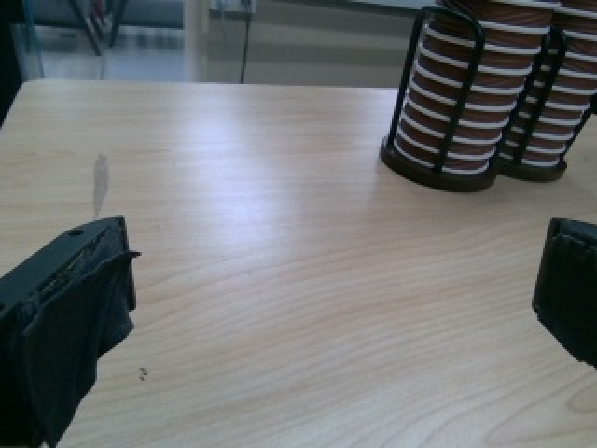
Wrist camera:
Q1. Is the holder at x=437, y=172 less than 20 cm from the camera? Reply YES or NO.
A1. NO

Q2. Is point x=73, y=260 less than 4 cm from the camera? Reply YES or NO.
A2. NO

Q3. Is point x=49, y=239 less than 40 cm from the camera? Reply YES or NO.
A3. YES

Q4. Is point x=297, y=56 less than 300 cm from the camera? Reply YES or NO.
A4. YES

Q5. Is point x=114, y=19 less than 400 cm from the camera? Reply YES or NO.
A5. YES

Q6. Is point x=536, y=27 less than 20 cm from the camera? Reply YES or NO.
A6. NO

